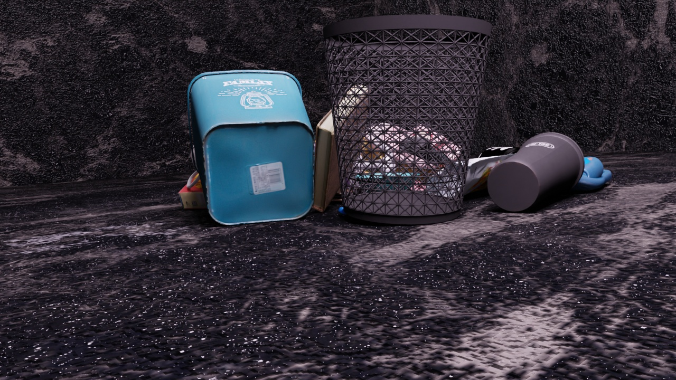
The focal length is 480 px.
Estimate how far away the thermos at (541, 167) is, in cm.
73.7
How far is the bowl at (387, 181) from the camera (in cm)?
88.4
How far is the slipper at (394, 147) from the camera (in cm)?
104.2
